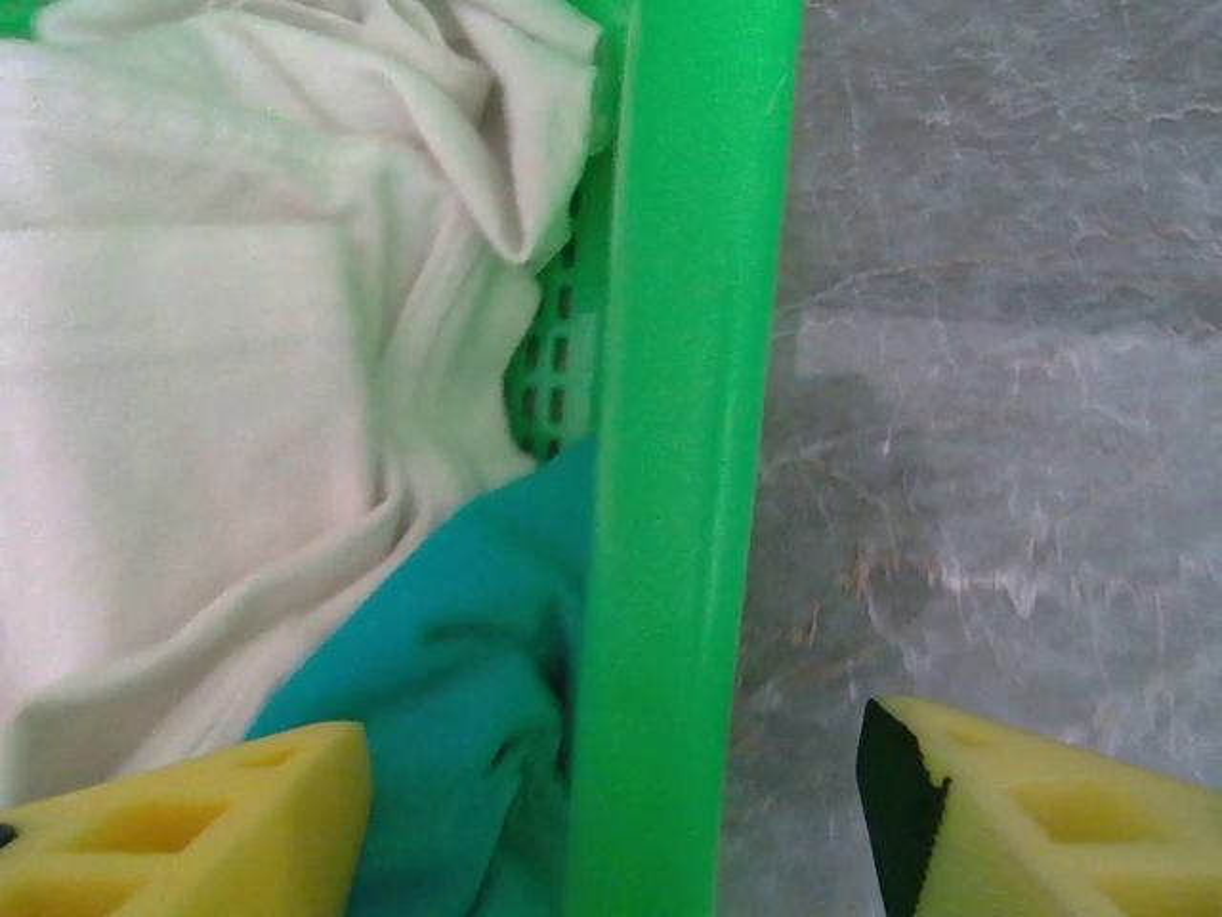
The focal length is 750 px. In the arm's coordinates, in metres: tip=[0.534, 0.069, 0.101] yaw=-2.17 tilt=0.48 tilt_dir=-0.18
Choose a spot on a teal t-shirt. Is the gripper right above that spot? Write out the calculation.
Teal t-shirt: pixel (440, 726)
Spot straight below the gripper: (611, 738)
Gap right in the picture: about -0.024 m
Gap up in the picture: about -0.001 m
Picture right, in the arm's axes = (cos(yaw), sin(yaw)) = (cos(-2.17), sin(-2.17)) = (-0.564, -0.826)
Picture up, in the arm's axes = (-sin(yaw), cos(yaw)) = (0.826, -0.564)
Move = gap right * picture right + gap up * picture up = -0.024 * (-0.564, -0.826) + (-0.001) * (0.826, -0.564) = (0.013, 0.020) m
Target = tip + move = (0.534, 0.069) + (0.013, 0.020) = (0.547, 0.089) m
Distance to move = sqrt(0.013^2 + 0.020^2) = 0.024 m
Lined up (within 0.02 m)? 0.024 >= 0.02, so no
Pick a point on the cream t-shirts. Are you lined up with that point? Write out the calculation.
Cream t-shirts: pixel (191, 383)
Spot straight below the gripper: (611, 738)
Gap right in the picture: about -0.069 m
Gap up in the picture: about 0.048 m
Picture right, in the arm's axes = (cos(yaw), sin(yaw)) = (cos(-2.17), sin(-2.17)) = (-0.564, -0.826)
Picture up, in the arm's axes = (-sin(yaw), cos(yaw)) = (0.826, -0.564)
Move = gap right * picture right + gap up * picture up = -0.069 * (-0.564, -0.826) + 0.048 * (0.826, -0.564) = (0.079, 0.030) m
Target = tip + move = (0.534, 0.069) + (0.079, 0.030) = (0.613, 0.099) m
Distance to move = sqrt(0.079^2 + 0.030^2) = 0.085 m
Lined up (within 0.02 m)? 0.085 >= 0.02, so no
